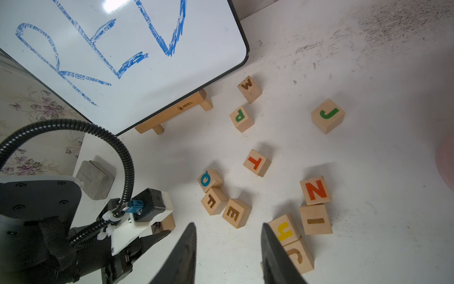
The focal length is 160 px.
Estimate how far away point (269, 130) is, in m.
0.281
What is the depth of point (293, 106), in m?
0.273
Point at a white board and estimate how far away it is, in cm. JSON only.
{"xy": [123, 56], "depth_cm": 28.8}
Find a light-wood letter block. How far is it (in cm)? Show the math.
Pixel: (316, 191)
Edge pixels: (304, 195), (327, 187)
Apparent size = sqrt((327 - 304)**2 + (195 - 187)**2) = 24 px
True size ~ 2.9 cm
Depth = focal length * true size / apparent size = 160 * 2.9 / 24 = 19.3 cm
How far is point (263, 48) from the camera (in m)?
0.339
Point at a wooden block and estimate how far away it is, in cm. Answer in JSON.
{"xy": [314, 214], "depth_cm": 19.2}
